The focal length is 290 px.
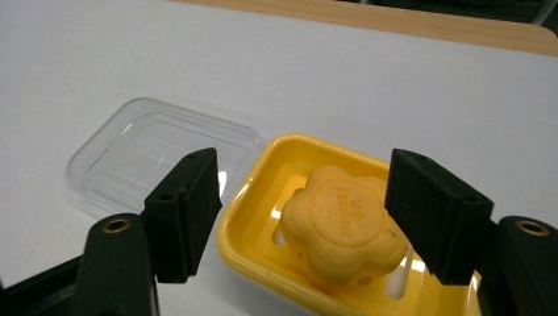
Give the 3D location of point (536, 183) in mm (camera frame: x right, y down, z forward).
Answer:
(179, 18, 197)

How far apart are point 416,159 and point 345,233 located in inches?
2.40

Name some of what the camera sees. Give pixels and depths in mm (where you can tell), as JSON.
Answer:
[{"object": "yellow soap dish", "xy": [263, 163], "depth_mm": 176}, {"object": "clear lid", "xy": [141, 154]}, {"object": "flower-shaped soap", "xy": [342, 231], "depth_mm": 137}]

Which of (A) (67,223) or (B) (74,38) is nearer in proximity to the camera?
(A) (67,223)

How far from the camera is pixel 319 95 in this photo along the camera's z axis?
0.258 meters

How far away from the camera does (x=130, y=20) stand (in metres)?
0.357

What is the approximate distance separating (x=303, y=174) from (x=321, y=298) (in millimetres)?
85

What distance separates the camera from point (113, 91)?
0.917 ft

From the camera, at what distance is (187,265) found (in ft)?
0.235

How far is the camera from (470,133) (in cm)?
22.5

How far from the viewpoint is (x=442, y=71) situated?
0.268 meters

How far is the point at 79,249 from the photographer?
189 millimetres

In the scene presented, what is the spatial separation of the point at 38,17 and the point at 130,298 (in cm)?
48.8

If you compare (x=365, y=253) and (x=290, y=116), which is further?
(x=290, y=116)

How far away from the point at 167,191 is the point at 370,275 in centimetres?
10.9

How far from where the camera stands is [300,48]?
0.985 feet

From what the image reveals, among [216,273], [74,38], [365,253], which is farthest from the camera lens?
[74,38]

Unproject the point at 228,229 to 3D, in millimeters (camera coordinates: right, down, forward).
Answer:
(-27, 39, 153)
